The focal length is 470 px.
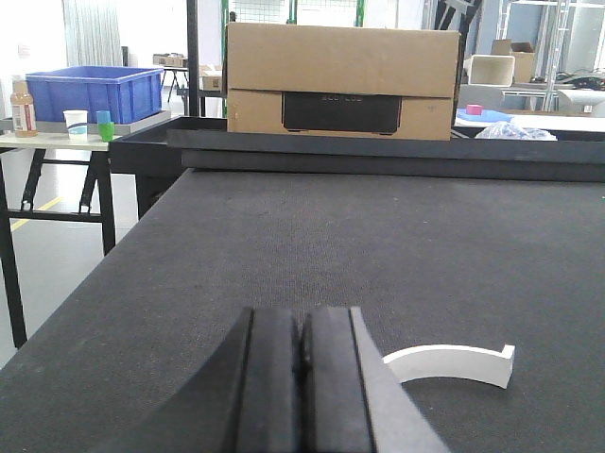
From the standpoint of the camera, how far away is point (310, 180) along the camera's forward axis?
2.991ft

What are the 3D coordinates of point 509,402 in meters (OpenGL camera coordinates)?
(0.159, -0.144, -0.343)

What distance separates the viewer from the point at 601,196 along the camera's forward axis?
0.865m

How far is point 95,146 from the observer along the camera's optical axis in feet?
4.436

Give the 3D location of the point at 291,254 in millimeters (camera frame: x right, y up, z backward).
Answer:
(1, -61, -578)

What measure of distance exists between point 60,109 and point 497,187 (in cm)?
129.0

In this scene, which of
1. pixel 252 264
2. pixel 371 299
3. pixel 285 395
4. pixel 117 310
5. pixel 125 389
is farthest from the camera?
pixel 252 264

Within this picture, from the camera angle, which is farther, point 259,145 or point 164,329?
point 259,145

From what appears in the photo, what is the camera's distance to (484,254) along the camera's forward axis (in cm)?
60.1

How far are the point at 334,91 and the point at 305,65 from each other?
75 mm

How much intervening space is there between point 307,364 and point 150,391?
297mm

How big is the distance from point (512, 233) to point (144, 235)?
0.516m

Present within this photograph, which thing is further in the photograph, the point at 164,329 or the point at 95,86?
the point at 95,86

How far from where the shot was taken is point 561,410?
33.7 centimetres

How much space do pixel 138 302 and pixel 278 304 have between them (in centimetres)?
13.7

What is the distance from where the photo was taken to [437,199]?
820mm

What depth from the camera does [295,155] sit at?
3.119 ft

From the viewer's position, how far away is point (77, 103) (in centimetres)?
147.8

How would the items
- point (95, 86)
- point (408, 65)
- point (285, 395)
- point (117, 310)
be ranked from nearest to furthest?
point (285, 395) < point (117, 310) < point (408, 65) < point (95, 86)

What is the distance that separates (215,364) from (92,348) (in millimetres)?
348

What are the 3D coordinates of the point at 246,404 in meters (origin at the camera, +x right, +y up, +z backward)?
(-0.007, -0.033, -0.078)

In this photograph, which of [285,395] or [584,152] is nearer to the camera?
[285,395]

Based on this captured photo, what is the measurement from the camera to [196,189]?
838mm
